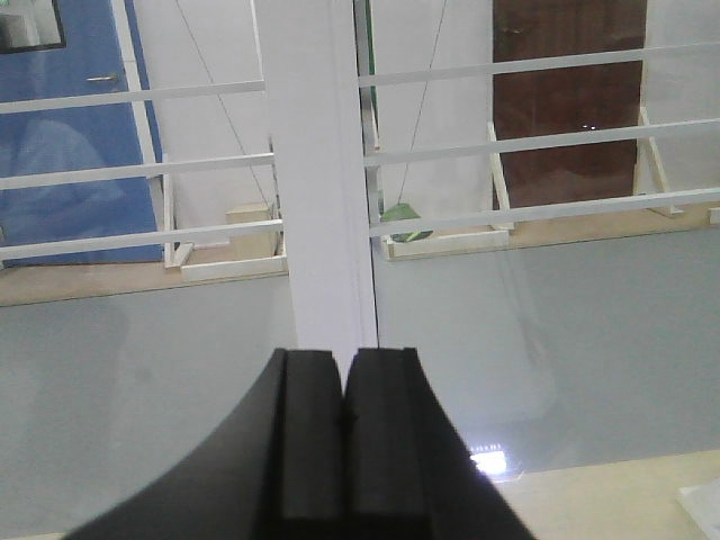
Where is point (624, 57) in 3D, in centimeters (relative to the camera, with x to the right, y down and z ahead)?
(25.1, -17.7, 51.5)

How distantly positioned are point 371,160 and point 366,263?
9.3cm

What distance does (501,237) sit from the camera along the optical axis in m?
0.544

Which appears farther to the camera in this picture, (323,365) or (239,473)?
(323,365)

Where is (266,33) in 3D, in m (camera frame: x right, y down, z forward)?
(-0.064, -0.165, 0.423)

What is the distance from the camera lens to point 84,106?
50.1 cm

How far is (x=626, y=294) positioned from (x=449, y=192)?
209 mm

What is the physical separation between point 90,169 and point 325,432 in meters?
0.511

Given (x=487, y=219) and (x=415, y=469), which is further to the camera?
(x=487, y=219)

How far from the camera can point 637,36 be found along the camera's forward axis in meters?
0.528

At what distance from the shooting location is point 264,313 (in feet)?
1.985

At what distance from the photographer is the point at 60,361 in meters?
0.611

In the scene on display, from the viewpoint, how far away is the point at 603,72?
19.18 inches

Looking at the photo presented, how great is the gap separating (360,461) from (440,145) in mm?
442

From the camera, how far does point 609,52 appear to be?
52.9 centimetres

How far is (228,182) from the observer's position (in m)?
0.526

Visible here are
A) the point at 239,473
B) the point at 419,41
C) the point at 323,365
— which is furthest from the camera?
the point at 419,41
